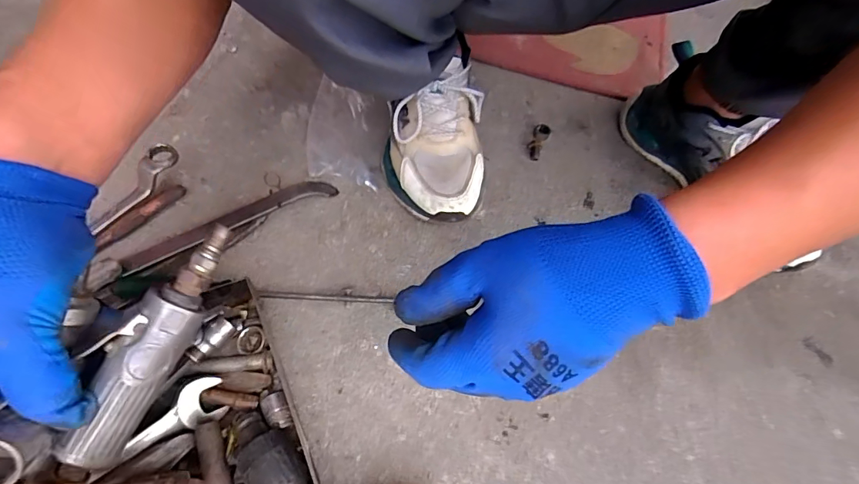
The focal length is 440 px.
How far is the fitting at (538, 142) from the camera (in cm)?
52.4
